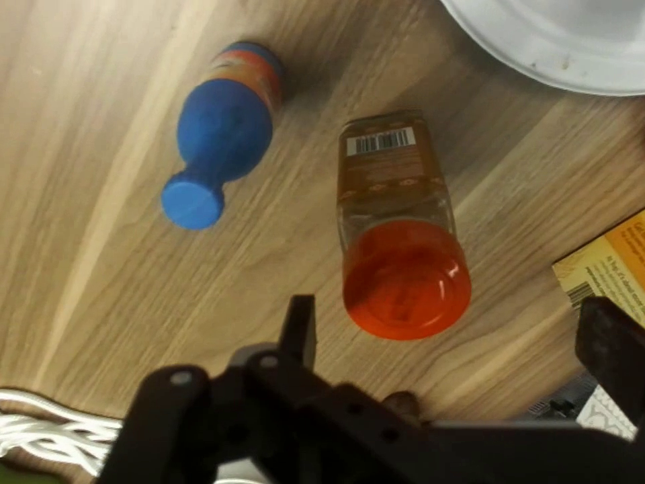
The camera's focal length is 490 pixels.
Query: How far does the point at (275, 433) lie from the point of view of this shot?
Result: approximately 11.7 cm
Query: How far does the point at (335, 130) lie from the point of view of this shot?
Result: approximately 24.3 cm
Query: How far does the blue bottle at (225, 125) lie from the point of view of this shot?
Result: approximately 16.3 cm
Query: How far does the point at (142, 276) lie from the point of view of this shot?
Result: approximately 30.8 cm
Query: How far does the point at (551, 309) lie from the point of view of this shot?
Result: approximately 30.9 cm
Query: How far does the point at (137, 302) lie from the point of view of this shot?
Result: approximately 32.1 cm
